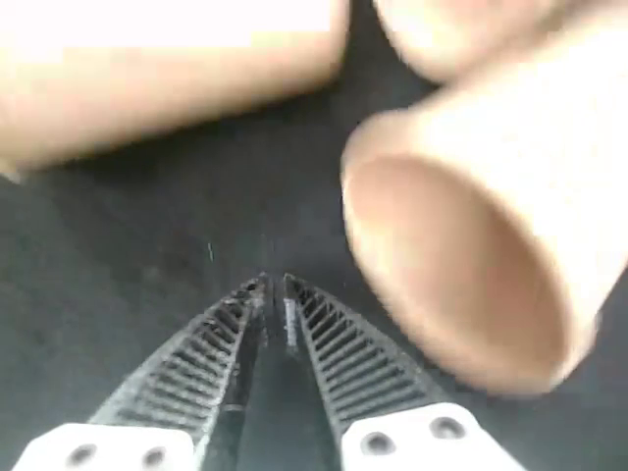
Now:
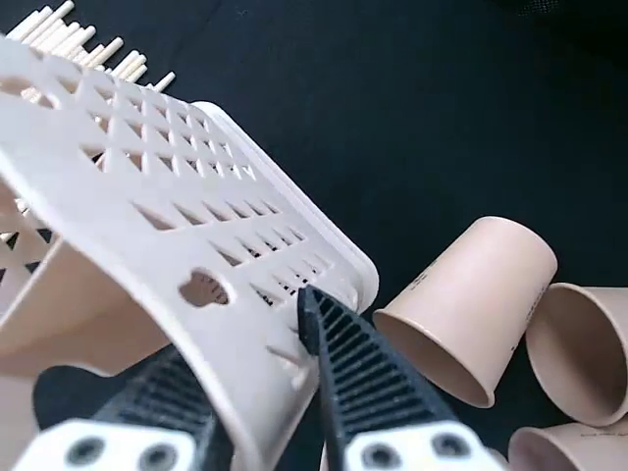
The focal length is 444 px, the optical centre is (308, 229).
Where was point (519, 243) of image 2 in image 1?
out of view
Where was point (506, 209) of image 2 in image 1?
out of view
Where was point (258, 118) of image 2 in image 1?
out of view
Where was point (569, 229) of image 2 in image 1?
out of view
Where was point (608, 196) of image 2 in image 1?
out of view
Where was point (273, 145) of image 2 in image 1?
out of view
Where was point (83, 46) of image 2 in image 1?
out of view
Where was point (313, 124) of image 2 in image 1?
out of view
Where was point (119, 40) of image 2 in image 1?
out of view
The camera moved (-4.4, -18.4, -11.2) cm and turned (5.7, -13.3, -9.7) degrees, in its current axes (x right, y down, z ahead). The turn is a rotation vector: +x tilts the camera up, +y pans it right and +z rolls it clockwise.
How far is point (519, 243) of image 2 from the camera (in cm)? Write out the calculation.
In image 1: out of view, so can't triangulate
Depth ≈ 24.6 cm
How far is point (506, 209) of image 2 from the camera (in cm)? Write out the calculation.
In image 1: out of view, so can't triangulate
Depth ≈ 29.5 cm
